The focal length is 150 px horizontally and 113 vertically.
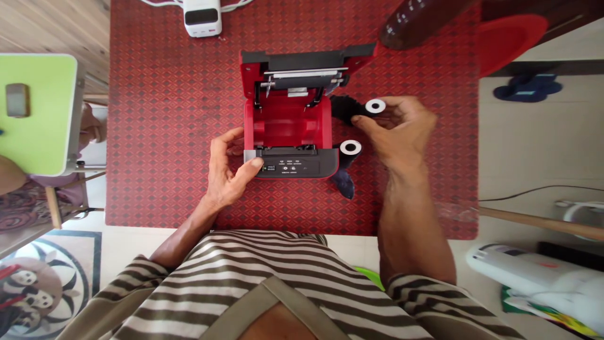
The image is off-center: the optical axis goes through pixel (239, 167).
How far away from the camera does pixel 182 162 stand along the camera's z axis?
12.42 inches

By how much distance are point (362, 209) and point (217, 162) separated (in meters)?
0.30

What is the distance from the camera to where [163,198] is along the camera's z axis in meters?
0.32

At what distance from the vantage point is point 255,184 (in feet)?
0.99

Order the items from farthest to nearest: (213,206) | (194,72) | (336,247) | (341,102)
1. (336,247)
2. (194,72)
3. (341,102)
4. (213,206)

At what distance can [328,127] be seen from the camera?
210mm

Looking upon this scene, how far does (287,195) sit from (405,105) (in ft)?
0.83

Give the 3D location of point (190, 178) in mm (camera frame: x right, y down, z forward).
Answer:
(-102, 29, 315)

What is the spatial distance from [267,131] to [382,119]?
210mm

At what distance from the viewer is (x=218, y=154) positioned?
0.705 feet

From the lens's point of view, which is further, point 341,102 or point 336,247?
point 336,247

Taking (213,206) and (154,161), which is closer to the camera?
(213,206)

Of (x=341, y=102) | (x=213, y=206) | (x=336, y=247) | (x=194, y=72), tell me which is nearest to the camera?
(x=213, y=206)

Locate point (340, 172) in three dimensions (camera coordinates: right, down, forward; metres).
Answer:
(0.171, 0.009, 0.259)

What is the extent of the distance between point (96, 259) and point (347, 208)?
1.78m

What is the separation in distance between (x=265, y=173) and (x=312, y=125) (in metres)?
0.12

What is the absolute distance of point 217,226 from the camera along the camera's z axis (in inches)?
12.07

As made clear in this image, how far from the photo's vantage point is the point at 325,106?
8.32 inches

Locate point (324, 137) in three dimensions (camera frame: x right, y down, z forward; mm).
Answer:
(117, -56, 210)

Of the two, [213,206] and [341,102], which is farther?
[341,102]

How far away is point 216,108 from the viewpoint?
0.31 m

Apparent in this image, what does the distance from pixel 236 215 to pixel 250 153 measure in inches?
7.23

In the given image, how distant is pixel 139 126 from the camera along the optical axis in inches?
12.77
